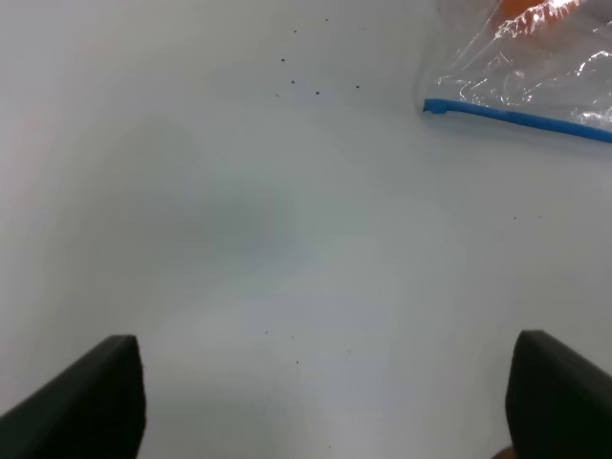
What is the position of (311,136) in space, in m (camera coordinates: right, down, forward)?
(0.005, -0.071, 0.459)

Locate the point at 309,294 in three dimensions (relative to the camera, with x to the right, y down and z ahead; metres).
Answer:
(0.003, 0.048, 0.407)

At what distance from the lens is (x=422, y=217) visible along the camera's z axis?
0.437 m

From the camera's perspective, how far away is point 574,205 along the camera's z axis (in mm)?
453

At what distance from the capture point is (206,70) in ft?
1.570

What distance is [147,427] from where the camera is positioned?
0.365 m

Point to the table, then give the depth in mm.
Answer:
[287, 240], 421 mm

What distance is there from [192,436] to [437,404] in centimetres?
15.9

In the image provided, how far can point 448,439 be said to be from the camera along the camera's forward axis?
14.81 inches

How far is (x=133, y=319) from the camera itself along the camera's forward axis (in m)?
0.392

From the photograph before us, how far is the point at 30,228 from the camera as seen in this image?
0.414 meters

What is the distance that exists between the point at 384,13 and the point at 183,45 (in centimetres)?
17.8

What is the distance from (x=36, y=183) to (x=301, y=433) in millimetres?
259

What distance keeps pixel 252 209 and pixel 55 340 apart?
15.9 cm

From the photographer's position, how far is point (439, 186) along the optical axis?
44.9 centimetres
